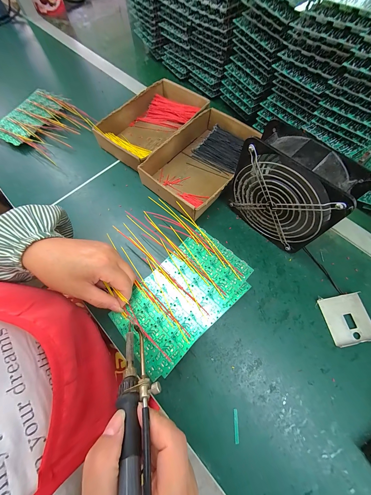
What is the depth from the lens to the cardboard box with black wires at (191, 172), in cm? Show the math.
Edges: (228, 115), (164, 200)
Physical size across the view: about 22.0 cm
Apparent size = sqrt((228 - 164)^2 + (200 - 115)^2) = 106 px
Focal length: about 190 px
Distance from the camera = focal length * physical size / apparent size = 190 * 22.0 / 106 = 39.4 cm
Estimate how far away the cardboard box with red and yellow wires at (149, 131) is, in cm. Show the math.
Edges: (109, 153), (184, 87)
Physical size across the view: about 22.9 cm
Apparent size = sqrt((184 - 109)^2 + (153 - 87)^2) = 100 px
Distance from the camera = focal length * physical size / apparent size = 190 * 22.9 / 100 = 43.5 cm
